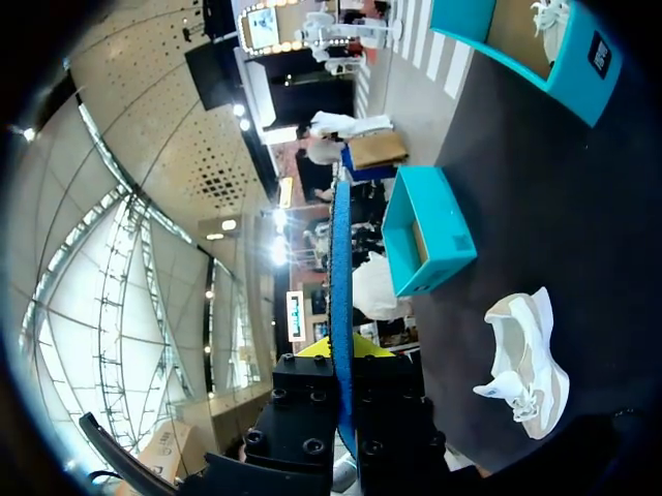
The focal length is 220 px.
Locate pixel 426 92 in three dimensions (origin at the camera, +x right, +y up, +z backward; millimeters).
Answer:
(877, 1754, -1757)

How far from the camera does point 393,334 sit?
9.100ft

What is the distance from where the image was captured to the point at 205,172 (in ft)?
17.938

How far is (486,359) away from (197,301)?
6.476 m

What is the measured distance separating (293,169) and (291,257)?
2812mm

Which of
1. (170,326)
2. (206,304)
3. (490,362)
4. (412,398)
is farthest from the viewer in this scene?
(206,304)

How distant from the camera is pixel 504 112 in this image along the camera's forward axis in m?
0.270

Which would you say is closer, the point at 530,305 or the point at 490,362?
the point at 530,305

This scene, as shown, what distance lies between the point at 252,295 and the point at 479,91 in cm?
715.9

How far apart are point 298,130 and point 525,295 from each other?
23.198 ft

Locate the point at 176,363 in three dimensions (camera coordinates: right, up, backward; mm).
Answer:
(-4085, -2631, -3570)

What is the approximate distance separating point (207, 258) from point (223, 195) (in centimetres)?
204.5

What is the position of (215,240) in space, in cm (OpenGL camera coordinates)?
(-405.9, 44.1, -594.2)

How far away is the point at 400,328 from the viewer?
279.0cm

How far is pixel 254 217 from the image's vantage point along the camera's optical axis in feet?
21.050

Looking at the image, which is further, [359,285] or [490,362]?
[359,285]

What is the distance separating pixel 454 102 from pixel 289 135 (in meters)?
6.018

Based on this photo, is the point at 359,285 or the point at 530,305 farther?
the point at 359,285

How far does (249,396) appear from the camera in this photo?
5319 mm

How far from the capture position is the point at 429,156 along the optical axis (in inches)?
82.39

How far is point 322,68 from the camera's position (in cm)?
429.1

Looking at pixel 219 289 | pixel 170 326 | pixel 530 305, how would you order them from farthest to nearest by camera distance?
pixel 219 289 > pixel 170 326 > pixel 530 305

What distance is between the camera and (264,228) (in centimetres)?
653.4
